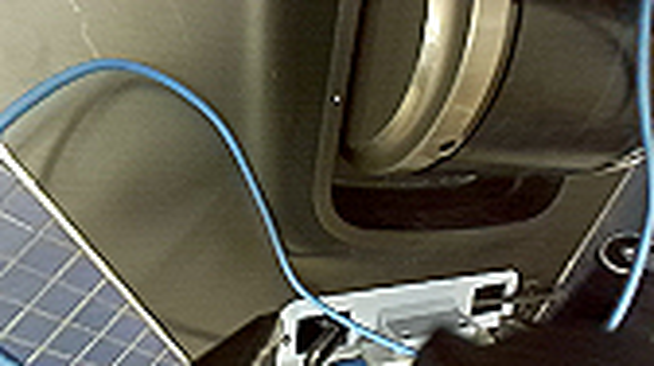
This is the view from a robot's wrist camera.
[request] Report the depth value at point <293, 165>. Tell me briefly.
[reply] That's 19.2 centimetres.
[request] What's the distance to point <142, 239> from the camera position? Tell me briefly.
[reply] Around 18.0 centimetres.
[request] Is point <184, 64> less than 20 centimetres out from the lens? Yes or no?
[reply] Yes
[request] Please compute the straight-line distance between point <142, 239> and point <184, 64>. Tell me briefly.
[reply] Around 9.2 centimetres, point to point.
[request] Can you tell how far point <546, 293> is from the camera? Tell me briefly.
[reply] It's 32.2 centimetres away.
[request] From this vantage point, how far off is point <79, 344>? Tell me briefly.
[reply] Close to 51.8 centimetres.
